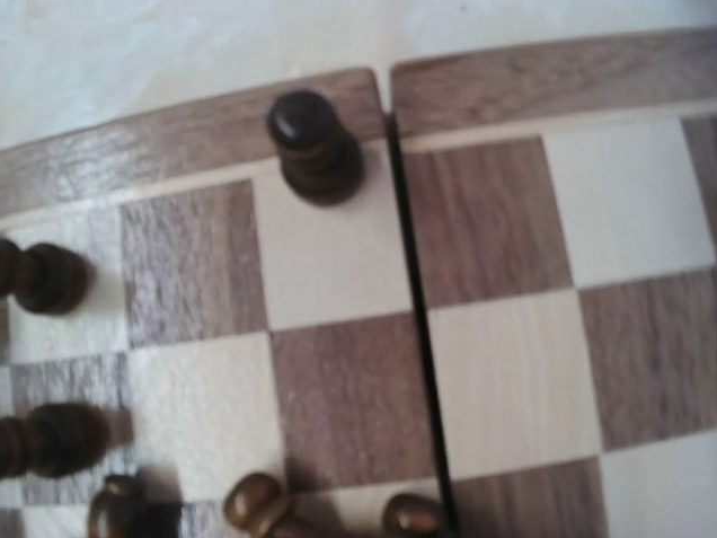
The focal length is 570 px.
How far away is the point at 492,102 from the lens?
111mm

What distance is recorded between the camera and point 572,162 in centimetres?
10.7

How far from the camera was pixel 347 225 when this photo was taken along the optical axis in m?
0.109

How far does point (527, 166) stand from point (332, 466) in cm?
6.8

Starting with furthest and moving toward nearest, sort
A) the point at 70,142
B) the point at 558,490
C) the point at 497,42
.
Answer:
the point at 497,42, the point at 70,142, the point at 558,490

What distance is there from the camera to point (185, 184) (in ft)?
0.376

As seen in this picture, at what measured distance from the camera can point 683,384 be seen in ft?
0.322

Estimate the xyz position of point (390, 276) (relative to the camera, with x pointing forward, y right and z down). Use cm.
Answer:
(10.7, 0.6, 0.1)

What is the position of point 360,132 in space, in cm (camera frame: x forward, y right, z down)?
(11.2, 0.0, -2.7)

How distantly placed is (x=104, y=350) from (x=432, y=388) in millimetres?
66

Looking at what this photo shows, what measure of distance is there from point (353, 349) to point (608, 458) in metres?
0.051

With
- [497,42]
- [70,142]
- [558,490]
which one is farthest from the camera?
[497,42]

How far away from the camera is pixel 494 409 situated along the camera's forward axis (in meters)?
0.101

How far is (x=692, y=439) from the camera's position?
96 mm

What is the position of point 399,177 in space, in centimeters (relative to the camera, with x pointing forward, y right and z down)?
(11.6, 0.8, -1.9)

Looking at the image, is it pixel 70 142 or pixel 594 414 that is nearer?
pixel 594 414

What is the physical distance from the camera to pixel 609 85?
10.9cm

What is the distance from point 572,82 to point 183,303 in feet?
0.295

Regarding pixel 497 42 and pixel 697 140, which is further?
pixel 497 42

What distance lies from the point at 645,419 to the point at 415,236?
0.184ft

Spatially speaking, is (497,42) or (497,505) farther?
(497,42)

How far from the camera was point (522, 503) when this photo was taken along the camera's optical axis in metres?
0.098
